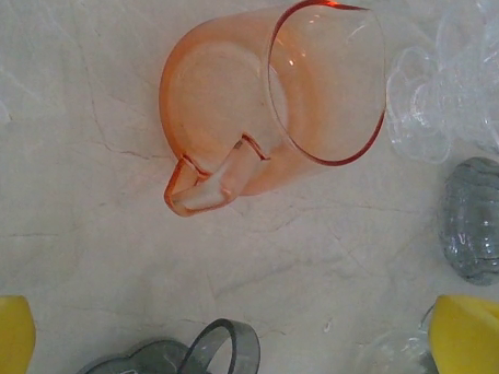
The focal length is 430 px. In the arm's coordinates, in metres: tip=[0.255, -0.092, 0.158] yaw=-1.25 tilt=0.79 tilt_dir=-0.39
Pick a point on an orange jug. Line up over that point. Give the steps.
Orange jug: at (245, 112)
Going straight down, the gripper lands at: (71, 258)
Offset right in the picture ~ 0.053 m
Offset up in the picture ~ 0.065 m
Picture right, in the arm's axes = (cos(yaw), sin(yaw)) = (cos(-1.25), sin(-1.25)) = (0.315, -0.949)
Picture up, in the arm's axes = (-sin(yaw), cos(yaw)) = (0.949, 0.315)
Move = offset right * picture right + offset up * picture up = 0.053 * (0.315, -0.949) + 0.065 * (0.949, 0.315) = (0.078, -0.030) m
Target = tip + move = (0.255, -0.092) + (0.078, -0.030) = (0.333, -0.122) m
Length of the move = sqrt(0.078**2 + (-0.030)**2) = 0.084 m
Lined up before the move (within 0.02 m)? 0.084 >= 0.02, so no
